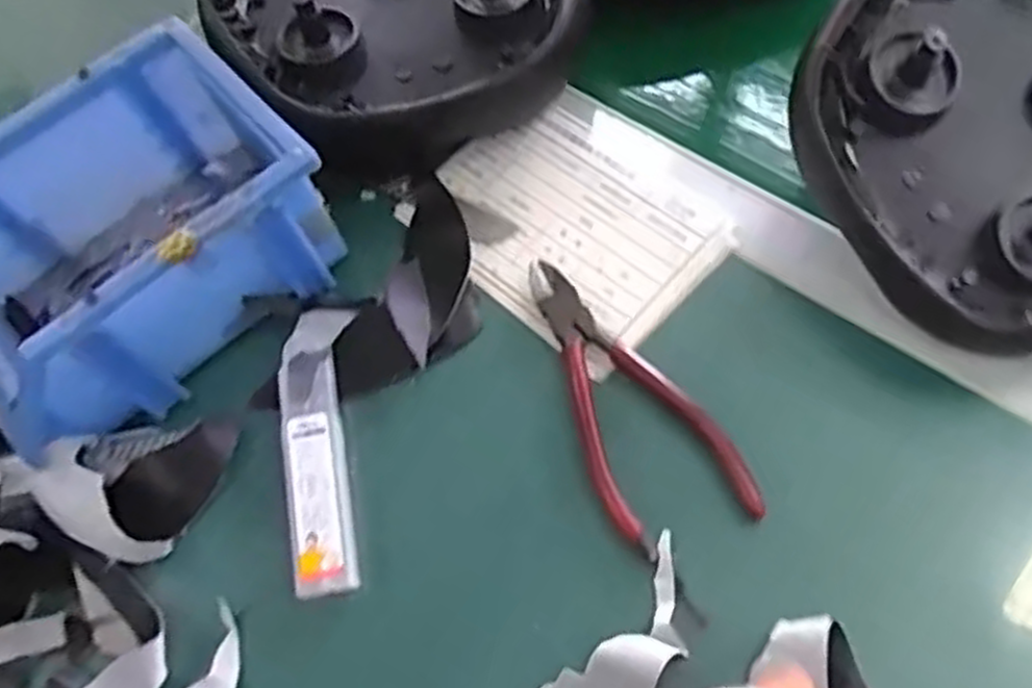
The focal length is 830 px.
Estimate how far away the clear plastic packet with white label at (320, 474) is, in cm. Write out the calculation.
Opposite edges: (304, 354), (329, 597)
Physical span parallel to the image plane ≈ 11.0 cm
Span in the image = √((329 - 304)² + (597 - 354)²) = 244 px
Depth = focal length × physical span / span in the image = 830 × 11.0 / 244 = 37.4 cm
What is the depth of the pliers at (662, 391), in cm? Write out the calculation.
Opposite edges: (532, 265), (759, 521)
Physical span parallel to the image plane ≈ 15.8 cm
Span in the image = √((759 - 532)² + (521 - 265)²) = 342 px
Depth = focal length × physical span / span in the image = 830 × 15.8 / 342 = 38.3 cm
